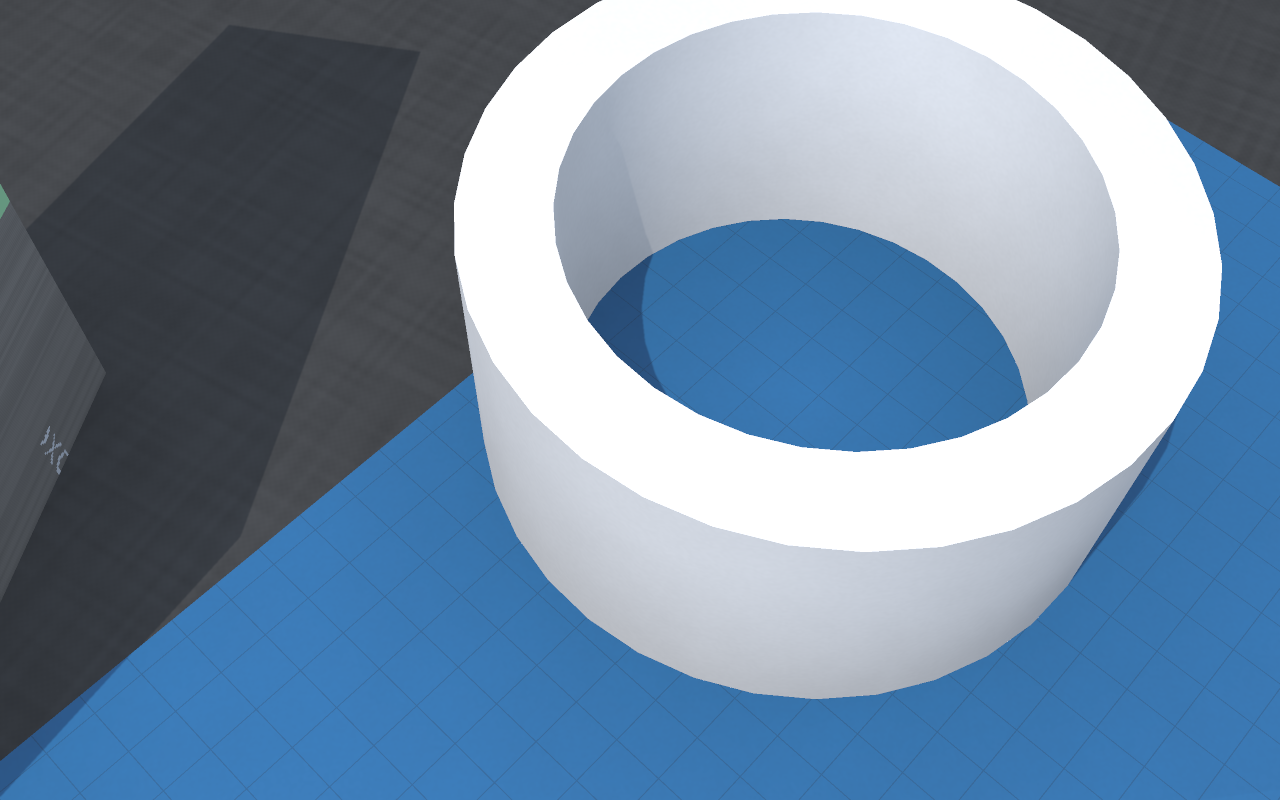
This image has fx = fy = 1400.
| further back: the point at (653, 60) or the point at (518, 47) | point at (518, 47) |
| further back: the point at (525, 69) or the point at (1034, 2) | point at (1034, 2) |
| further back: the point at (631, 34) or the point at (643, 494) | point at (631, 34) |
